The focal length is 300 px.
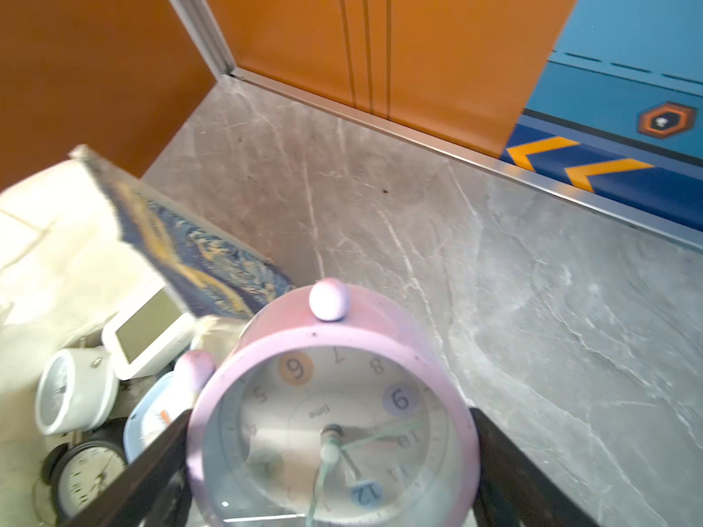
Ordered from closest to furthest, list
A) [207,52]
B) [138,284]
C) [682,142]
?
1. [138,284]
2. [682,142]
3. [207,52]

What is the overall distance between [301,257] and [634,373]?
43.6 centimetres

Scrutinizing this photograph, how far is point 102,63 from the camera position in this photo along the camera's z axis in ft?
1.554

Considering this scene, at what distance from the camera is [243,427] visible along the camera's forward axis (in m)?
0.093

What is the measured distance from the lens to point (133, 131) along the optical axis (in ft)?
1.827

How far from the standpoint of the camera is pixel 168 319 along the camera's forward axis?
12.68 inches

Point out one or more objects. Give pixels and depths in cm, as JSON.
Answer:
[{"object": "pink alarm clock", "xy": [332, 411], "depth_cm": 9.5}]

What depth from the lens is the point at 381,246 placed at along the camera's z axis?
1.497ft

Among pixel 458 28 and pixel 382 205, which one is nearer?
pixel 458 28

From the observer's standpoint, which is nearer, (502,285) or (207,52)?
(502,285)

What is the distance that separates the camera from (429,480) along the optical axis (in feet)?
0.304

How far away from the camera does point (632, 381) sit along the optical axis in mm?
362

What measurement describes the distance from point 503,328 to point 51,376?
545mm

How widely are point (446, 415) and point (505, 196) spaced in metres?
0.445

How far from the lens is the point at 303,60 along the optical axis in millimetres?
540

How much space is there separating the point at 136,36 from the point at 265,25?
9.19 inches

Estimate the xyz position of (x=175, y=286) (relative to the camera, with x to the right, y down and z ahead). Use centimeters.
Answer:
(-9.5, 1.2, 15.3)

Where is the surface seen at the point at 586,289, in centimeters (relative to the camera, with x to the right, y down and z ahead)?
(30.0, 3.1, 40.1)
